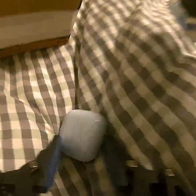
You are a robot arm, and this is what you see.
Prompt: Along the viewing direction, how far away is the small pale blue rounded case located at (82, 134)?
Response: The small pale blue rounded case located at (82, 134) sits about 108 mm away.

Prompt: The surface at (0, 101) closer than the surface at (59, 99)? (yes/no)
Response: yes

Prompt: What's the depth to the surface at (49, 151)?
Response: 88 mm.

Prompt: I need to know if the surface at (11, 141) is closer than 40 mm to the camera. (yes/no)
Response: no

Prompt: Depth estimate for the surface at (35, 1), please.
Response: Maybe 119 mm.

